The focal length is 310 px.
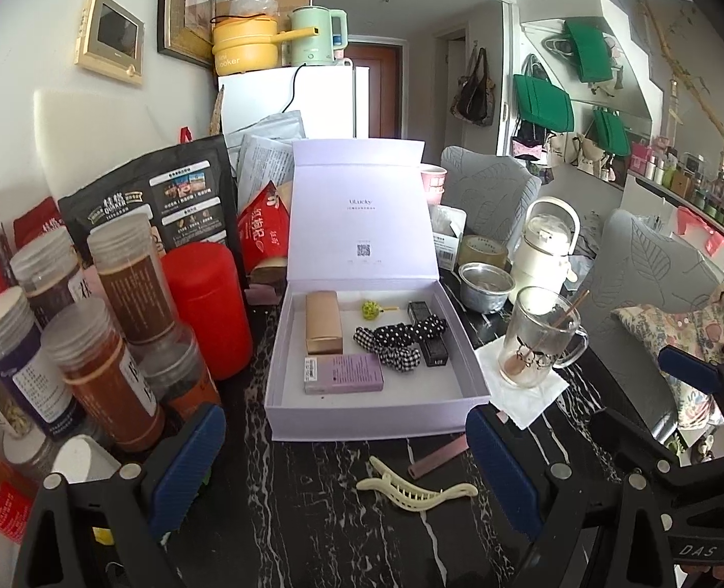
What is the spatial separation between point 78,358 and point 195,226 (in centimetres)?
27.3

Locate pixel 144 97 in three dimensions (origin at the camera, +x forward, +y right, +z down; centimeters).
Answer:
(44.6, -44.9, -43.4)

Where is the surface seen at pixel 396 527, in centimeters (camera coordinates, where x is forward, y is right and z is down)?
(22.0, 3.4, 20.5)

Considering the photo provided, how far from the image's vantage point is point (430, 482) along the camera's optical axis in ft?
0.847

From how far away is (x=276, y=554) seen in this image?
190 millimetres

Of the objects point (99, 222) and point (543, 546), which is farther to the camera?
point (99, 222)

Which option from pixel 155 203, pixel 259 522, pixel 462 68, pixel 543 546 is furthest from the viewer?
pixel 462 68

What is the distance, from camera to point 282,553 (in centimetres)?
19.2

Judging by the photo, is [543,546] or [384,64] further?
[384,64]

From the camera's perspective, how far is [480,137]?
6.664ft

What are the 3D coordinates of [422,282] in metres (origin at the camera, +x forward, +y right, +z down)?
(0.460, 0.089, -0.018)

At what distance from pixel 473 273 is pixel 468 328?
0.376 ft

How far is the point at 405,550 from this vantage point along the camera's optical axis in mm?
201

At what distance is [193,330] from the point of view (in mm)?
273

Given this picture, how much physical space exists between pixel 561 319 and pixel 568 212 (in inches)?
7.21

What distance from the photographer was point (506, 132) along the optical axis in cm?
168.8

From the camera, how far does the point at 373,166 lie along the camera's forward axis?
52.4cm

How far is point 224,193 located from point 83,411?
0.325 m

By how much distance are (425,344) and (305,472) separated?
0.711 feet

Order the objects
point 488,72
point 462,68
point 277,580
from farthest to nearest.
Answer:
point 462,68
point 488,72
point 277,580

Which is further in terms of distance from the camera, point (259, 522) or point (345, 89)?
point (345, 89)

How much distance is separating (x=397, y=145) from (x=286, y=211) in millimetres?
221

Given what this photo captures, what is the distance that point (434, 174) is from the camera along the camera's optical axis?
58.1 centimetres
